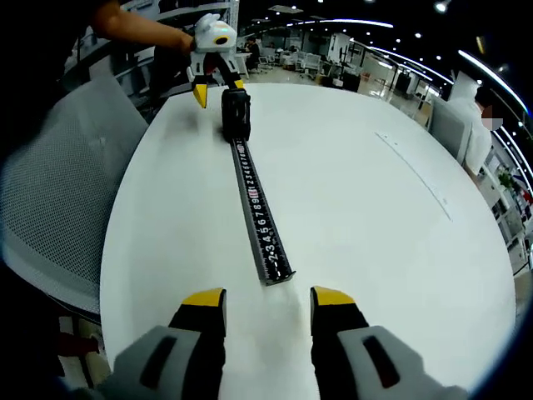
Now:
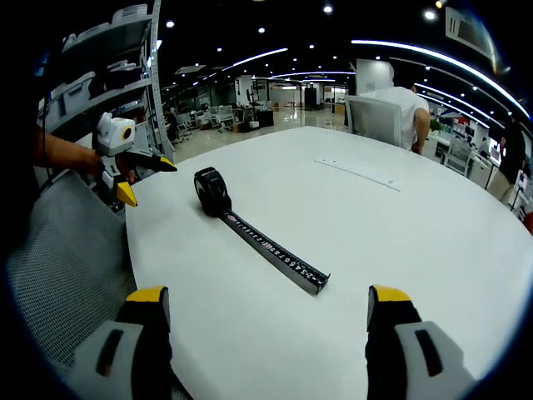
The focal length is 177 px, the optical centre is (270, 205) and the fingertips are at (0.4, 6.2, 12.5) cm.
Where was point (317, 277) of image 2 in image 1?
[280, 265]
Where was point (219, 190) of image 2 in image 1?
[237, 113]
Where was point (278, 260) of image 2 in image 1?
[251, 217]
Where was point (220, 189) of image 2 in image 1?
[239, 112]
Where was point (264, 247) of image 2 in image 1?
[248, 193]
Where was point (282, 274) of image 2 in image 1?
[248, 236]
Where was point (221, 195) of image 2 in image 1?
[241, 119]
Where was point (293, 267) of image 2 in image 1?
[261, 235]
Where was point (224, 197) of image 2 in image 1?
[244, 123]
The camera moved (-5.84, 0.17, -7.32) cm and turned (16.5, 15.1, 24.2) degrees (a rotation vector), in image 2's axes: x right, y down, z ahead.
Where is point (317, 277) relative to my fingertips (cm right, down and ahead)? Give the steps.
Same point in image 1: (280, 265)
Lens distortion: too large to triangulate
Depth ≈ 20.5 cm
Right of the camera ≈ 6.0 cm
Down from the camera ≈ 9.1 cm
From the fingertips = (right, down, depth) - fingertips = (6.0, 9.1, 20.5) - (0.4, 6.2, 12.5) = (5.6, 2.9, 8.0) cm
If I closed now, would that point be between the fingertips? no
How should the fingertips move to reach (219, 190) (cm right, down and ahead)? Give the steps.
Same point in image 1: (237, 113)
Lens distortion: too large to triangulate
Depth ≈ 32.8 cm
Right of the camera ≈ -9.7 cm
Down from the camera ≈ -2.9 cm
From the fingertips = (right, down, depth) - fingertips = (-9.7, -2.9, 32.8) - (0.4, 6.2, 12.5) = (-10.1, -9.1, 20.3) cm
If I closed now, would that point be between the fingertips? no
